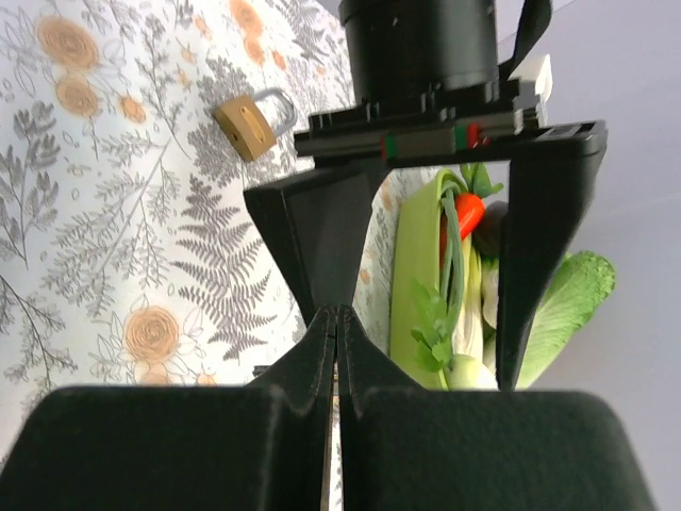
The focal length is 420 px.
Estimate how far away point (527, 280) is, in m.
0.13
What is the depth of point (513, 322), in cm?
13.4
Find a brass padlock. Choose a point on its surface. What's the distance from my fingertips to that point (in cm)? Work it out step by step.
Where the fingertips would meet: pixel (337, 314), depth ≈ 14.9 cm
Brass padlock: pixel (239, 117), depth ≈ 39.0 cm
Forward = object depth - fingertip depth = 39.0 - 14.9 = 24.1 cm
Right of the fingertips ≈ -9.3 cm
Down from the fingertips ≈ -15.3 cm
Straight-line distance = sqrt(forward^2 + right^2 + down^2) = sqrt(24.1^2 + (-9.3)^2 + (-15.3)^2) = 30.0 cm
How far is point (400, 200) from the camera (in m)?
0.64
